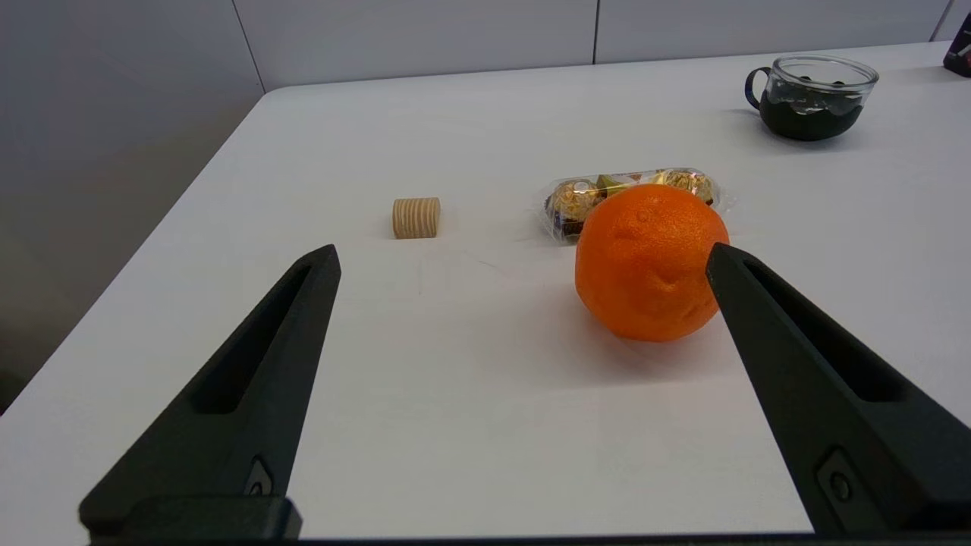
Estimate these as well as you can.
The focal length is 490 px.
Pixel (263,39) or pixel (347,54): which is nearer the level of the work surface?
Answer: pixel (347,54)
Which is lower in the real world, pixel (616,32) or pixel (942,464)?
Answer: pixel (616,32)
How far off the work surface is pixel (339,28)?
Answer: 5.9 cm
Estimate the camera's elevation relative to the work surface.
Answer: 20.3 cm
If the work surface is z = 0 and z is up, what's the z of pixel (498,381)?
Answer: 0.0 cm
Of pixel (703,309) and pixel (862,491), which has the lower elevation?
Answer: pixel (703,309)
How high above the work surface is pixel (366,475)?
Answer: 0.0 cm
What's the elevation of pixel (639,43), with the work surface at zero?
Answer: 2.0 cm
